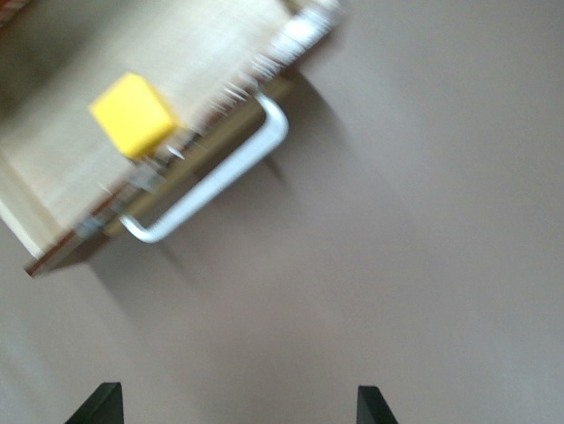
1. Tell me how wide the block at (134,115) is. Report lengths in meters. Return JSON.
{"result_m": 0.061}
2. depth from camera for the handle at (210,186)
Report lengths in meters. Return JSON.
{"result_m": 0.343}
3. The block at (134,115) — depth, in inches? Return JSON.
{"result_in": 12.8}
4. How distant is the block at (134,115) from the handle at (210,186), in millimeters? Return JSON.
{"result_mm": 83}
